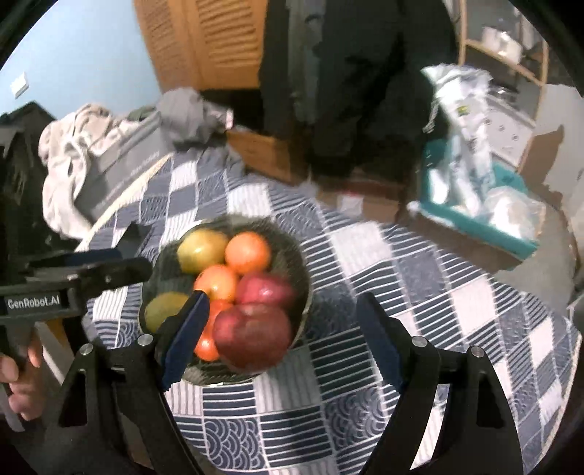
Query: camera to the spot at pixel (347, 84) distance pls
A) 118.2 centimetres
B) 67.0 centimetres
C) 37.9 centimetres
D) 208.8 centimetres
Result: C
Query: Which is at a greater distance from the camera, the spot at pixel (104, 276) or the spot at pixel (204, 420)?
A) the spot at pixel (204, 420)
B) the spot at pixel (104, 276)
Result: A
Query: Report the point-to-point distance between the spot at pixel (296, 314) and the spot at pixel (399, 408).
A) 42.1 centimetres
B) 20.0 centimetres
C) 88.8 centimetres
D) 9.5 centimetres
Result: B
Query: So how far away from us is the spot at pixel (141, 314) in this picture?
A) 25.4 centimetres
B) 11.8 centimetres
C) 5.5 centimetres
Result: A
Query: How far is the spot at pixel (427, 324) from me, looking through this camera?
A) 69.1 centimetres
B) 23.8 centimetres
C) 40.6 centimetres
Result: B
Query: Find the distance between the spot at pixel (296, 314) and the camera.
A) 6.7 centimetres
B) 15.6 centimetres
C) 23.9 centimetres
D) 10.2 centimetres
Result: C
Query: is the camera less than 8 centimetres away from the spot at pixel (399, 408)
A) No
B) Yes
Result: B
